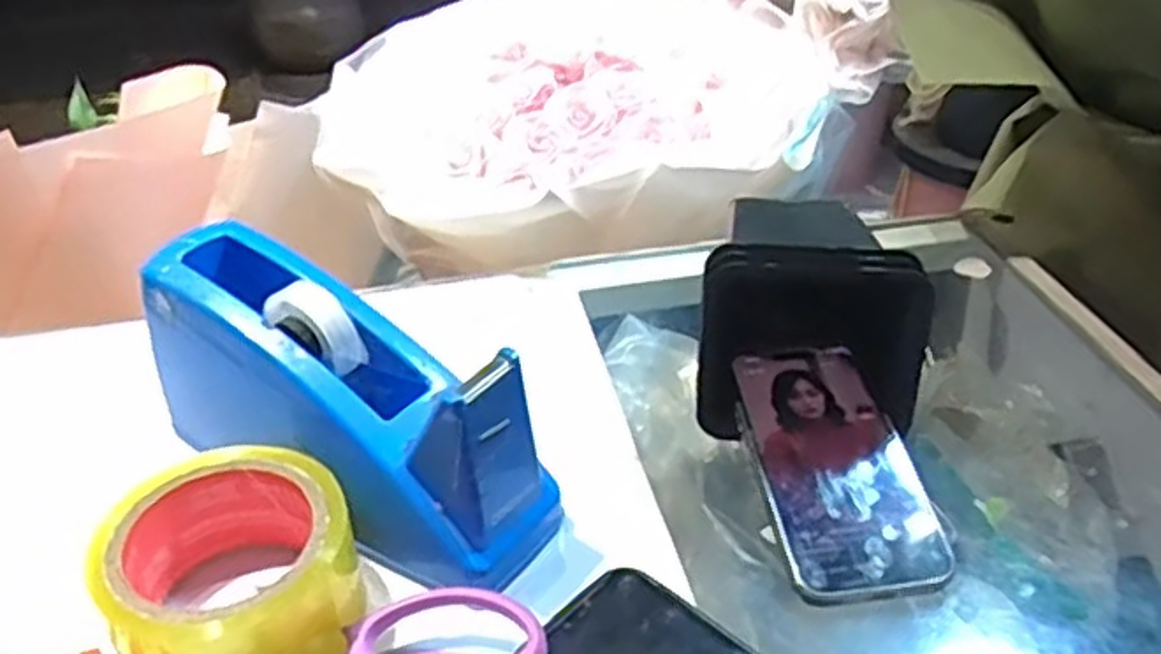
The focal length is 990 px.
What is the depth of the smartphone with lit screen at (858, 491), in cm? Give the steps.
Edge pixels: (796, 350), (882, 599)
Real size ≈ 12.6 cm
Apparent size = sqrt((882 - 796)^2 + (599 - 350)^2) = 263 px
Distance from the camera = focal length * real size / apparent size = 990 * 12.6 / 263 = 47.4 cm
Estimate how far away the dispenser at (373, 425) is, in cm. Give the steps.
Edge pixels: (145, 315), (564, 513)
Real size ≈ 21.8 cm
Apparent size = sqrt((564 - 145)^2 + (513 - 315)^2) = 463 px
Distance from the camera = focal length * real size / apparent size = 990 * 21.8 / 463 = 46.6 cm
